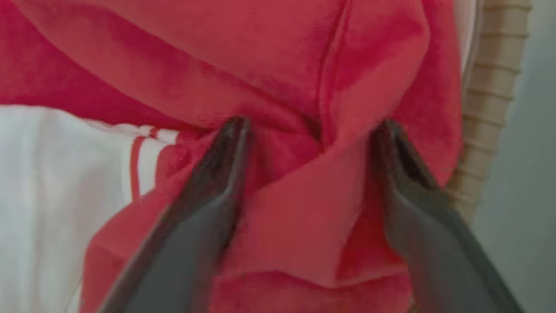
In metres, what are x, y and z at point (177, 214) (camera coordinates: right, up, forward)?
(-0.018, -0.010, 0.079)

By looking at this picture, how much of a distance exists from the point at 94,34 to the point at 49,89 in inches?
1.32

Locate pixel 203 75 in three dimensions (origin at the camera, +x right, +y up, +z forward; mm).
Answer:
(-20, 22, 110)

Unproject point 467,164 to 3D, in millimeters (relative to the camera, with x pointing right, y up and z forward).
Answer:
(47, -2, 99)

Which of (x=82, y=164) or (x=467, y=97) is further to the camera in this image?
(x=82, y=164)

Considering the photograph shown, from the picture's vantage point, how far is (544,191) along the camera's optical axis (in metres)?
0.280

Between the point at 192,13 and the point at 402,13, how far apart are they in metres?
0.050

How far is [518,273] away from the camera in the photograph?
0.946ft

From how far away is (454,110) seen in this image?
3.86 inches

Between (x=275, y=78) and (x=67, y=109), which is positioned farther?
(x=67, y=109)

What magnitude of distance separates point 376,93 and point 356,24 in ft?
0.056

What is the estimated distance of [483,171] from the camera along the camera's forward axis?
3.83 inches

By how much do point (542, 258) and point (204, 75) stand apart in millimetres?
289

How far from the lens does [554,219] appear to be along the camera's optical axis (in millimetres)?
284

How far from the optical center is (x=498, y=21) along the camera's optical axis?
93 mm

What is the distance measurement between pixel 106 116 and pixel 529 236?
0.285m

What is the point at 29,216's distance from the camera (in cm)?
13.3

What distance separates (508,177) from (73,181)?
0.265 metres

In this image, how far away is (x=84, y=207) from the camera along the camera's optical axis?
13.8cm

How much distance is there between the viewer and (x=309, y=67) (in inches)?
3.90

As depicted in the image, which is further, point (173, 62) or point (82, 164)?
point (82, 164)
